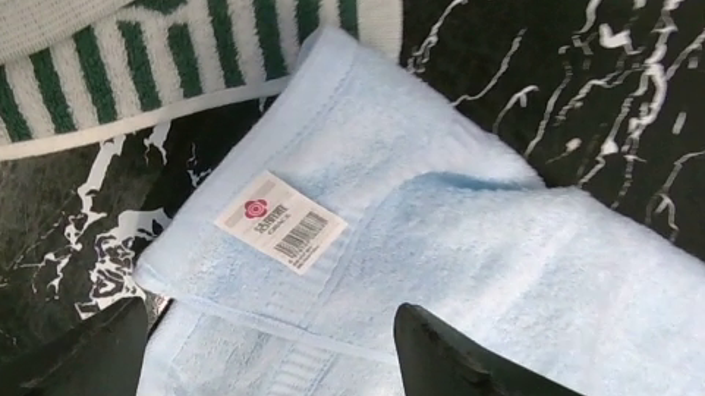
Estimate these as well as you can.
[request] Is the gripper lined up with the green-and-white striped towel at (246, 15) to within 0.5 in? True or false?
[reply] False
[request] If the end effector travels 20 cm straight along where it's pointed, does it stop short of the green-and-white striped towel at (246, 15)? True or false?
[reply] False
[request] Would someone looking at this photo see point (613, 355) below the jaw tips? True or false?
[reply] True
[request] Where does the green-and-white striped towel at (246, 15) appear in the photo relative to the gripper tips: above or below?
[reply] Above
